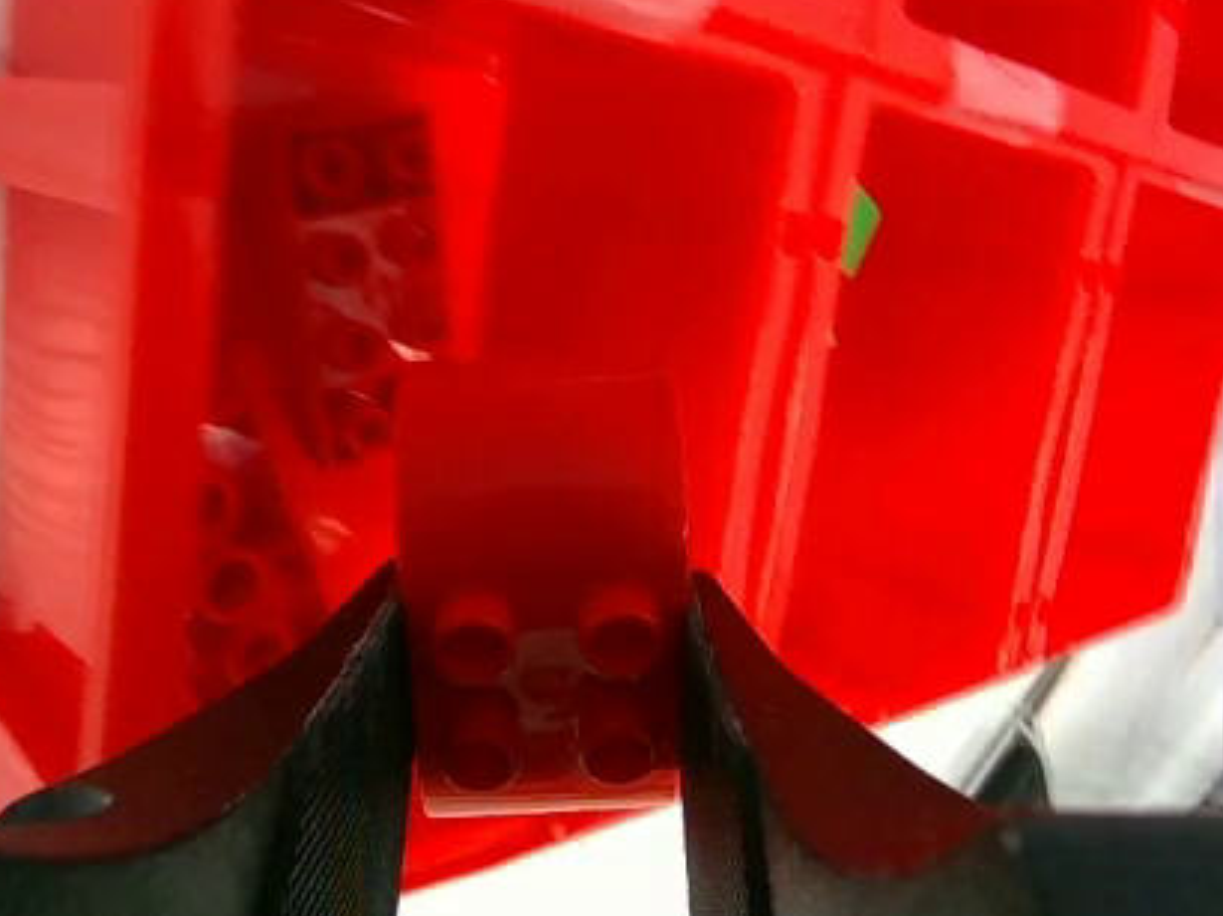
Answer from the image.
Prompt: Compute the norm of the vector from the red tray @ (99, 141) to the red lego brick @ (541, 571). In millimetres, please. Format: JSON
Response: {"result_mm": 69}

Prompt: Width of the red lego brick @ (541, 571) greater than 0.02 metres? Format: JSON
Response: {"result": true}

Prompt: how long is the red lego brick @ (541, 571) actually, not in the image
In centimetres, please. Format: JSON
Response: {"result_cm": 5.3}

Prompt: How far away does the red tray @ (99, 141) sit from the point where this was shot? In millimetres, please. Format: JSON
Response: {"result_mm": 130}

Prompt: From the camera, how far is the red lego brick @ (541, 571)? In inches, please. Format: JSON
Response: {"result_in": 5.1}

